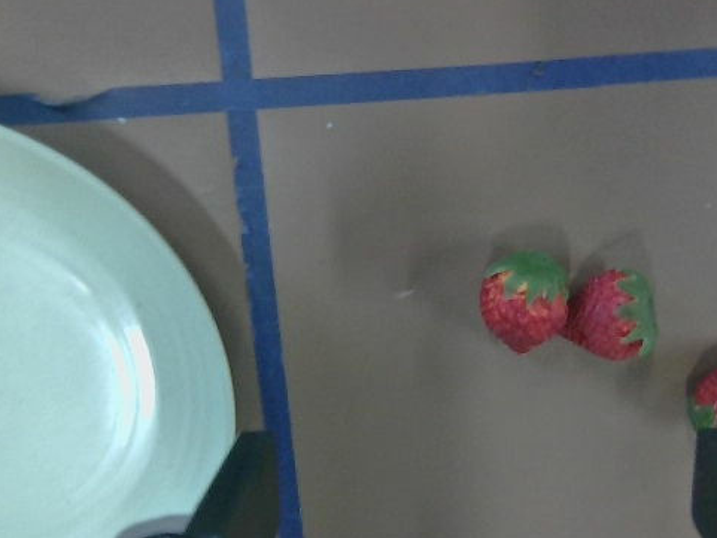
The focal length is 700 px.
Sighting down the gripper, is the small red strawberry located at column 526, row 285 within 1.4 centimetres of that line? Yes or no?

No.

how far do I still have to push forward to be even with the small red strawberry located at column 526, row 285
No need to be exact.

Approximately 8 centimetres.

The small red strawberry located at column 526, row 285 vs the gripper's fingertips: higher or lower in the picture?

Higher.

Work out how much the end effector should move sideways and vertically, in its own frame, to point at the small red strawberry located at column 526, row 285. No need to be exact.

Right: 2 centimetres, up: 2 centimetres.

